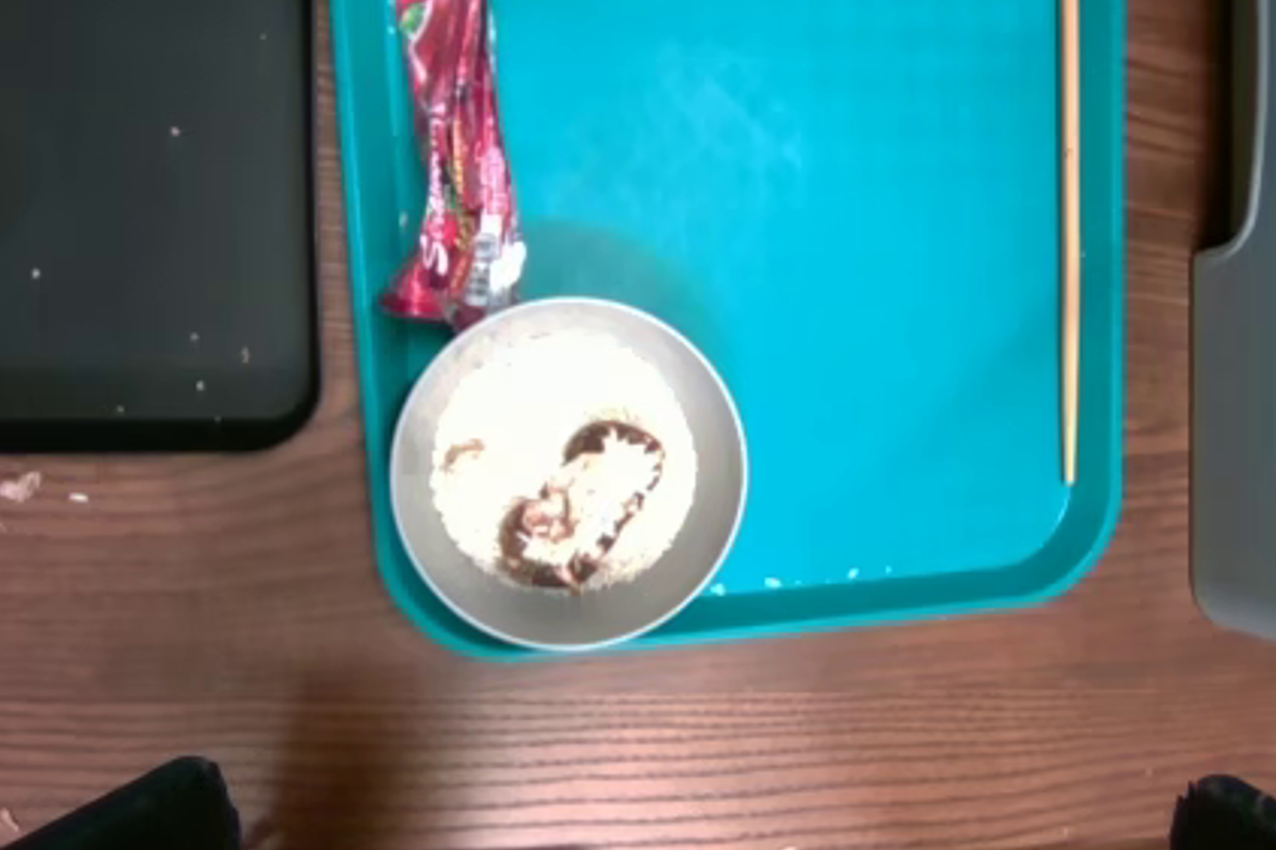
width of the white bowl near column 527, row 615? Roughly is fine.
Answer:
About 125 mm, judging by the image.
